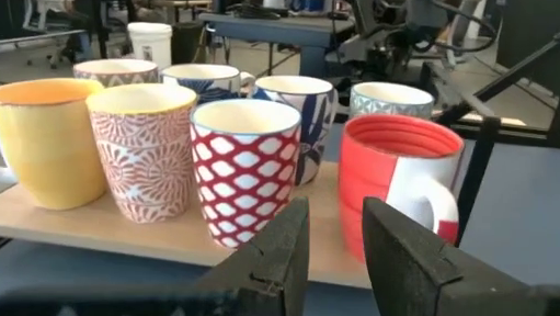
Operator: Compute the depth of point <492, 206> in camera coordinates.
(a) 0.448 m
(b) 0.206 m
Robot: (a)
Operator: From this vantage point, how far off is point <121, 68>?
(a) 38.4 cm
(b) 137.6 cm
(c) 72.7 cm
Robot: (a)
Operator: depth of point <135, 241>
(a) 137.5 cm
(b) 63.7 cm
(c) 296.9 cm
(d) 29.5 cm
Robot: (d)
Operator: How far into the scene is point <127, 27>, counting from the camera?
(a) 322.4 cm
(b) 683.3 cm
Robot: (a)
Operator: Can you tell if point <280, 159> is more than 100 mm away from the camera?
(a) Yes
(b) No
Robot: (a)
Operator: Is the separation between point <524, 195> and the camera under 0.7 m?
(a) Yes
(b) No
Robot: (a)
